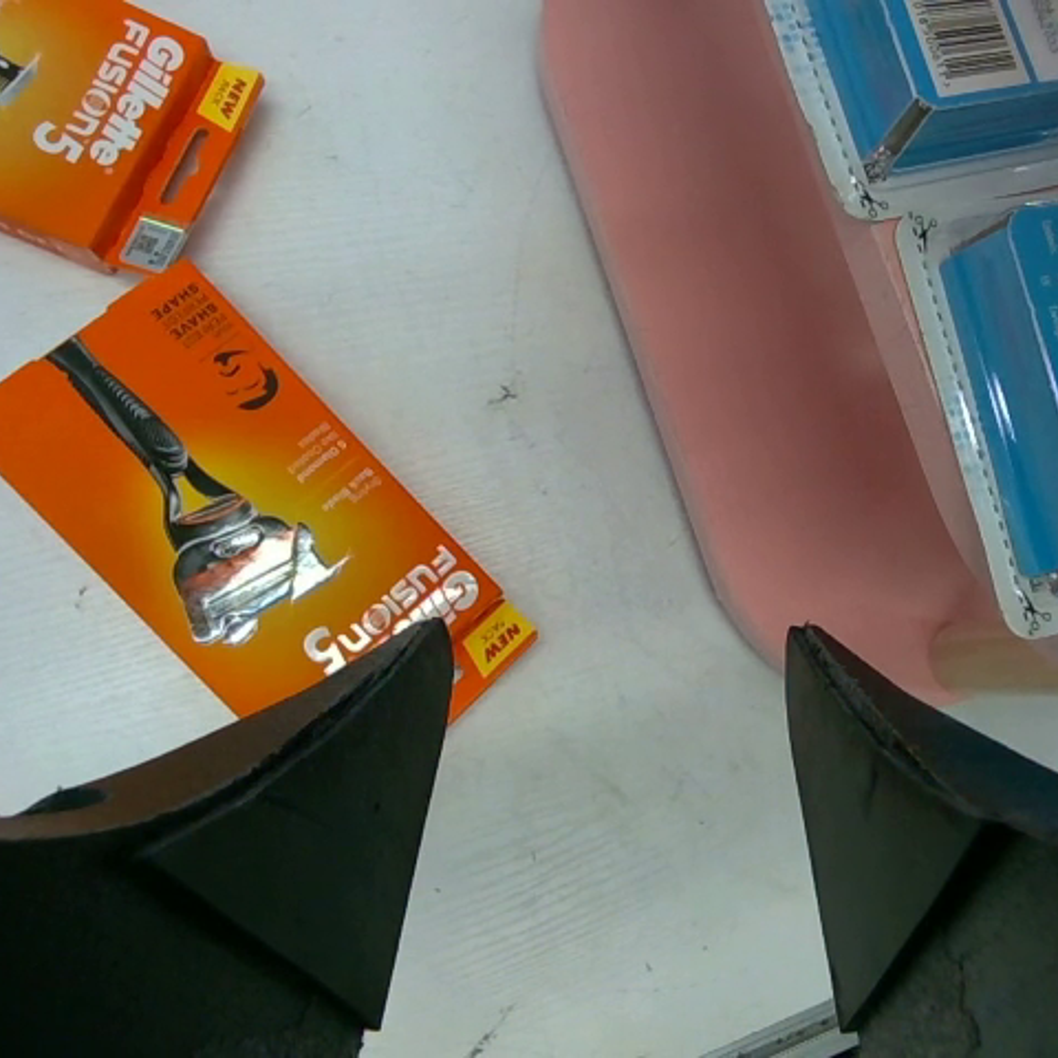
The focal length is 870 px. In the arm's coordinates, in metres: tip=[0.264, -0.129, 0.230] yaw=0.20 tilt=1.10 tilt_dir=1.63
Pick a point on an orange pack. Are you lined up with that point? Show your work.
Orange pack: pixel (217, 494)
Where the gripper would land if lowered vertically: (505, 676)
Offset right in the image ≈ -0.111 m
Offset up in the image ≈ 0.062 m
Image right, in the arm's axes = (cos(yaw), sin(yaw)) = (cos(0.20), sin(0.20)) = (0.980, 0.199)
Image up, in the arm's axes = (-sin(yaw), cos(yaw)) = (-0.199, 0.980)
Move = offset right × image right + offset up × image up = -0.111 × (0.980, 0.199) + 0.062 × (-0.199, 0.980) = (-0.121, 0.039) m
New position = tip + move = (0.264, -0.129) + (-0.121, 0.039) = (0.143, -0.090) m
Length of the move = √((-0.121)² + 0.039²) = 0.127 m
Lined up (within 0.02 m)? 0.127 ≥ 0.02, so no
